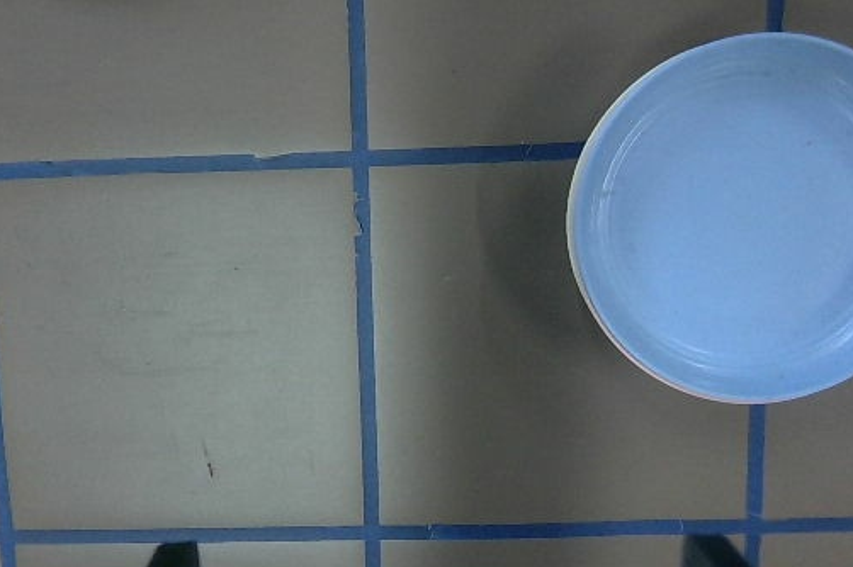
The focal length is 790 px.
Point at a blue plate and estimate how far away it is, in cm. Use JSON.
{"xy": [741, 206], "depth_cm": 46.5}
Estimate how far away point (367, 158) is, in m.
0.476
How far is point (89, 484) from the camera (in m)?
0.514
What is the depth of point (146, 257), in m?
0.491
